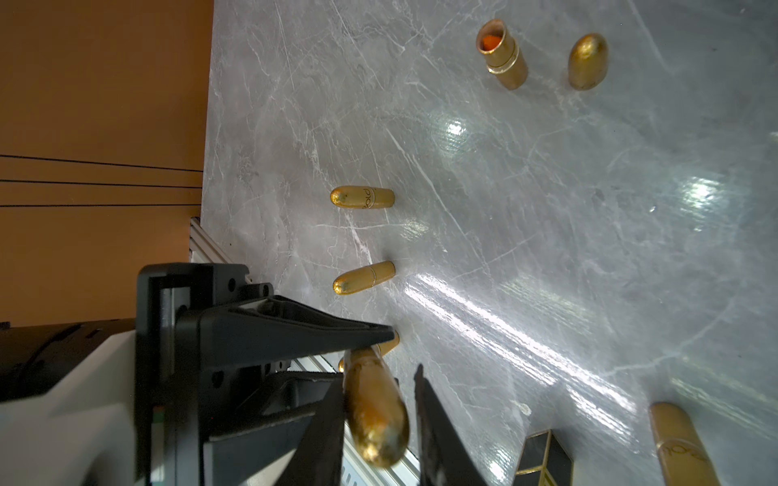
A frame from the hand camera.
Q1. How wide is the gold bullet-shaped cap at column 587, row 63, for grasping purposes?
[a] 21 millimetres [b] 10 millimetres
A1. a

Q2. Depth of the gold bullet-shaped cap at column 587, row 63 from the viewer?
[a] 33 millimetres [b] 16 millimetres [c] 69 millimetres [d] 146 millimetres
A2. d

